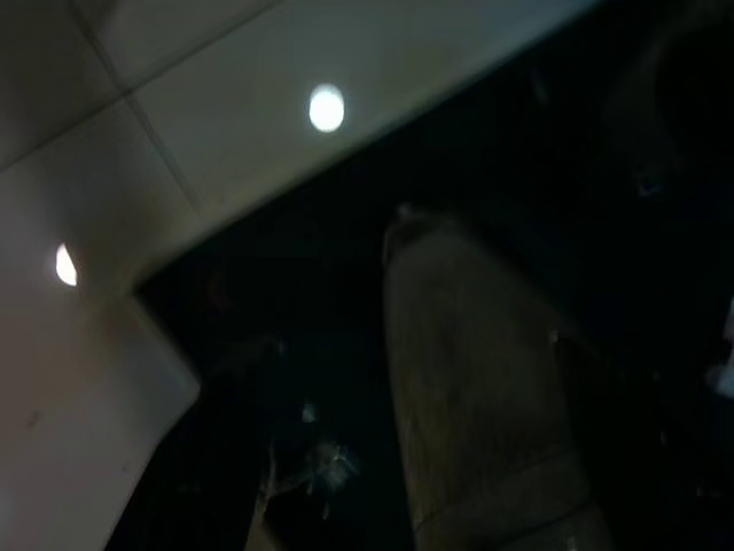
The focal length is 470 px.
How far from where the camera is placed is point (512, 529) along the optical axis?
0.100 metres

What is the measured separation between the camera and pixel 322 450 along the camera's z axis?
0.542m

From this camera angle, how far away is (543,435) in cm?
10.5

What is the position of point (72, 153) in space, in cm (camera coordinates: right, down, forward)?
(-32.3, -13.1, 50.3)

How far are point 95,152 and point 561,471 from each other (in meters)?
0.557

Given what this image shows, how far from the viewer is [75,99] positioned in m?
0.494

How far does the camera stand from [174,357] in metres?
0.548

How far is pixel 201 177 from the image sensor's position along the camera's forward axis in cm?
51.2

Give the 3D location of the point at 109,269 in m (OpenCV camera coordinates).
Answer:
(-0.295, -0.006, 0.526)

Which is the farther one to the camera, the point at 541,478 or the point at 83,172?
the point at 83,172

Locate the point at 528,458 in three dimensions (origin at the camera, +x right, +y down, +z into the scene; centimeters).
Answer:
(3.5, 4.1, 10.3)

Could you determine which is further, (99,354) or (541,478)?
(99,354)

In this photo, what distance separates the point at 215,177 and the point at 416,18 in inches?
10.76

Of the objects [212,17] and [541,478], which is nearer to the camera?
[541,478]

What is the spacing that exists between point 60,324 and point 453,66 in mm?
528

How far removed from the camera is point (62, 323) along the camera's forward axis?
53.5 centimetres

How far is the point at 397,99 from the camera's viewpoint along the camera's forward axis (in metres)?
0.502

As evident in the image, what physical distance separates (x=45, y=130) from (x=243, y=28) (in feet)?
0.784

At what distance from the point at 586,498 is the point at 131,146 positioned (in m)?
0.545

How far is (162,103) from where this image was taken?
49.8cm

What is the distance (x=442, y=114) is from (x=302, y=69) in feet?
0.513
